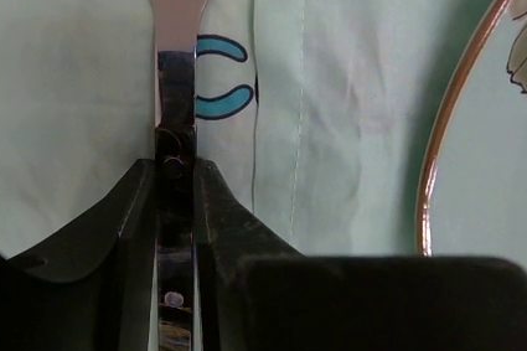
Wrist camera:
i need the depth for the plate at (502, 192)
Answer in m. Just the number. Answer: 0.137
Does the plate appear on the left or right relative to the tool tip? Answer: right
